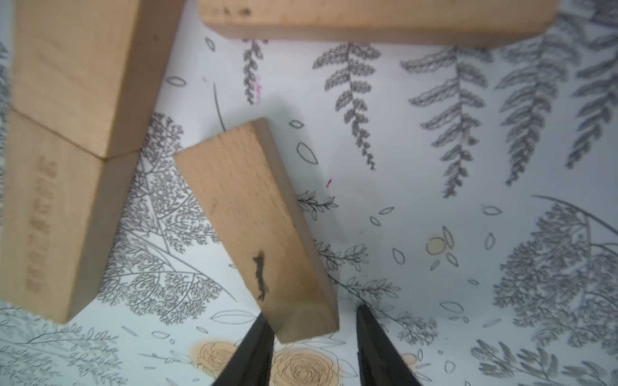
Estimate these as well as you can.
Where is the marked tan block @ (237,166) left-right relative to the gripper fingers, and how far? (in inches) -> 0.8 inches left
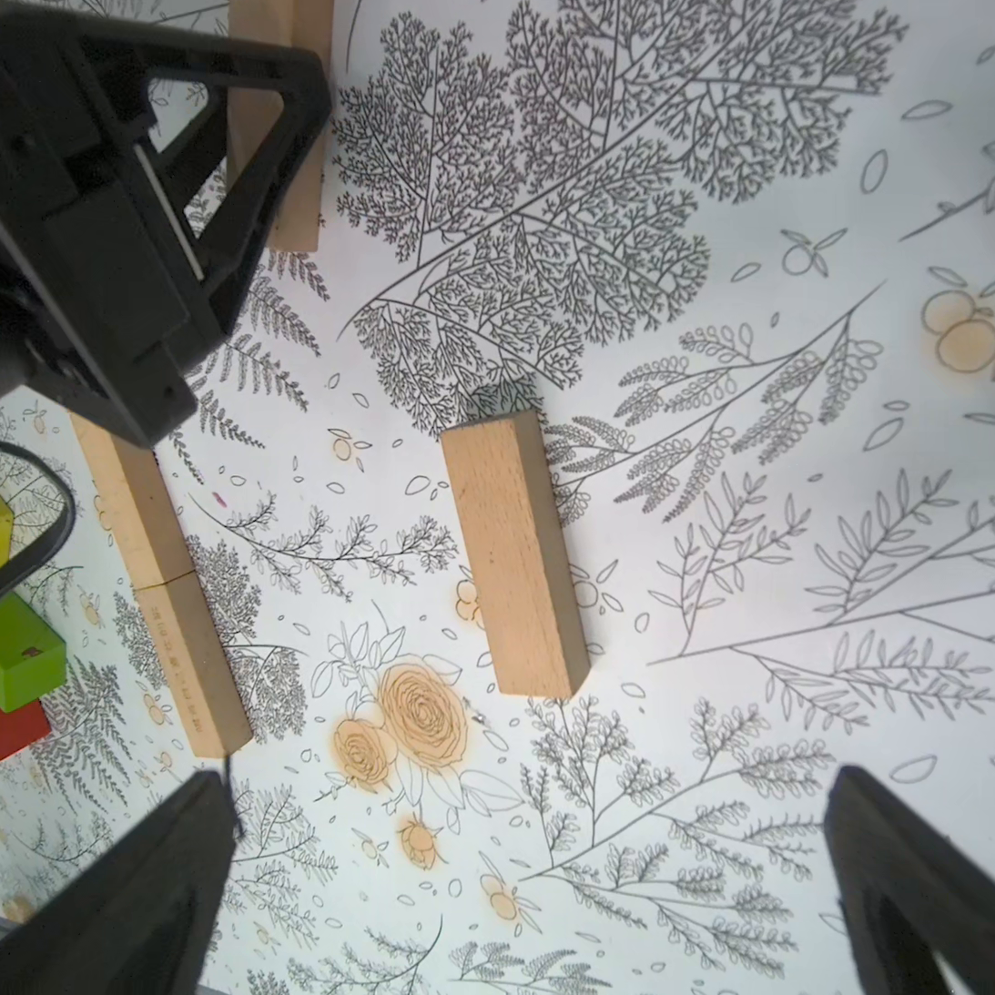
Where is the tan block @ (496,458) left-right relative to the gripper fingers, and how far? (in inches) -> 0.3 inches left
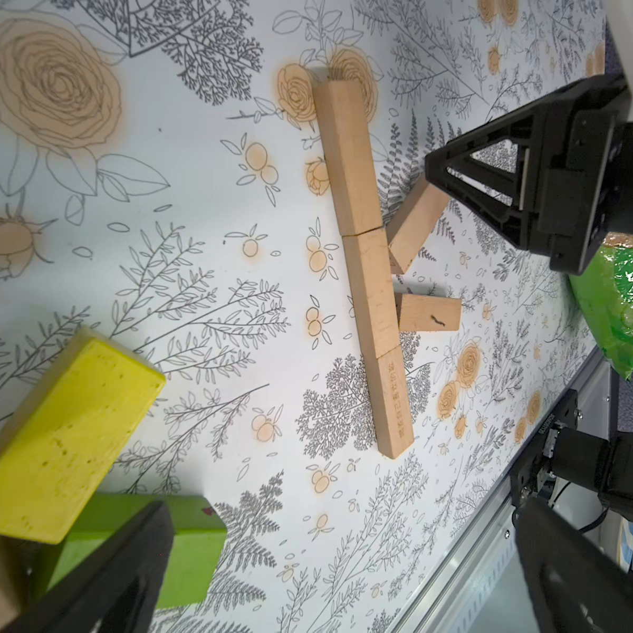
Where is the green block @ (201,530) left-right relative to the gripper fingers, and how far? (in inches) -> 2.2 inches left
